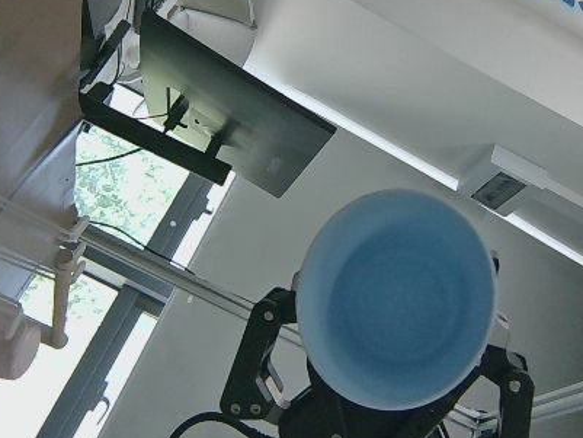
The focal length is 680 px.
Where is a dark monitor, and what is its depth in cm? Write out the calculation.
Position in the image: (231, 117)
Edge pixels: (142, 60), (307, 164)
Apparent span = √((307 − 142)² + (164 − 60)²) = 195 px
Physical span ≈ 31.2 cm
Depth = focal length × physical span ÷ apparent span = 680 × 31.2 ÷ 195 = 108.8 cm
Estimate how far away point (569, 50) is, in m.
2.477
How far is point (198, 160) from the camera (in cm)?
115.7
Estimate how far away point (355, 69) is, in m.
2.591
